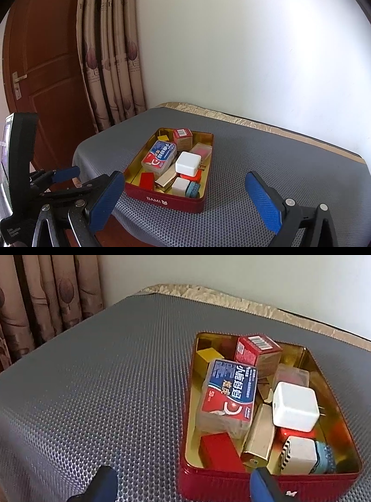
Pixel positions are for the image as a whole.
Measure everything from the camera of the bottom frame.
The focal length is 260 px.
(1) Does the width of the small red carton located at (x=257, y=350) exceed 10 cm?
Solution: no
